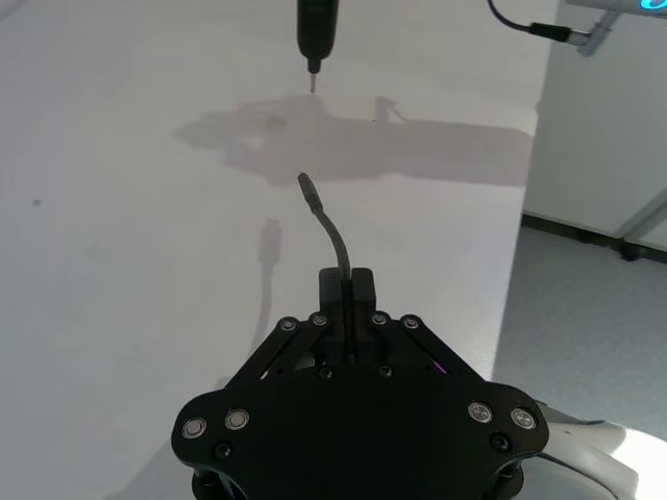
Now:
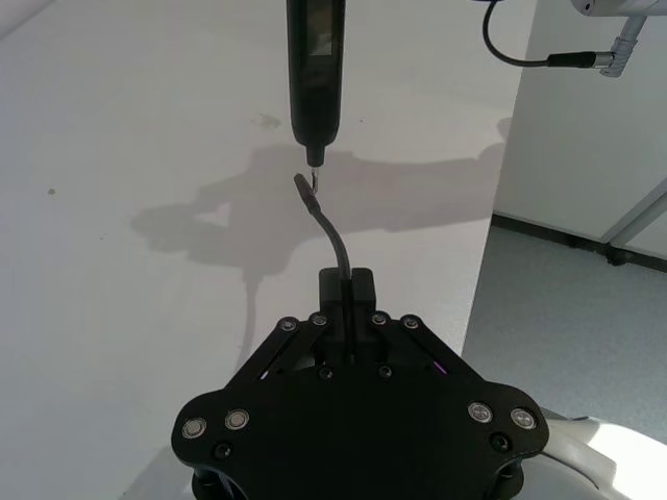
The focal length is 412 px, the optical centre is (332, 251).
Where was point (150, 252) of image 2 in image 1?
[147, 261]
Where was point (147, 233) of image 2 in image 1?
[144, 240]
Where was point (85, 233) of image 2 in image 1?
[78, 240]
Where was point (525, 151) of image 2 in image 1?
[538, 144]
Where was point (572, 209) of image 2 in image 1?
[585, 204]
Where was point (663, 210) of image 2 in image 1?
out of view
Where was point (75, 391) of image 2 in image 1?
[65, 416]
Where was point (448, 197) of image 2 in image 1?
[470, 199]
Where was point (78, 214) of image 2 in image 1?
[70, 219]
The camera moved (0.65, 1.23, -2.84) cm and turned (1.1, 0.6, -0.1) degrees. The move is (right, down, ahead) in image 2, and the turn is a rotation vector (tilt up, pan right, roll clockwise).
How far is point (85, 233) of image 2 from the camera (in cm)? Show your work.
In image 1: (78, 240)
Lens distortion: small
Corrected for the turn = (78, 240) rotated by (-1.1, -0.6, 0.1) degrees = (72, 247)
Shift in y = 247 − 233 = 14 px
Pixels from centre = 247 − 251 = -4 px
Depth = (focal length × move down − pixels from centre × move ahead) / shift = (412 × 1.23 − (-4) × (-2.84)) / 14 = (506.76 − 11.36) / 14 = 495.4 / 14 = 35.4 cm
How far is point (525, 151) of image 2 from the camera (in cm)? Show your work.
In image 1: (538, 144)
Lens distortion: small
Corrected for the turn = (538, 144) rotated by (-1.1, -0.6, 0.1) degrees = (532, 153)
Shift in x = 532 − 525 = 7 px, too small to triangulate
Depth by eye ≈ 122.2 cm
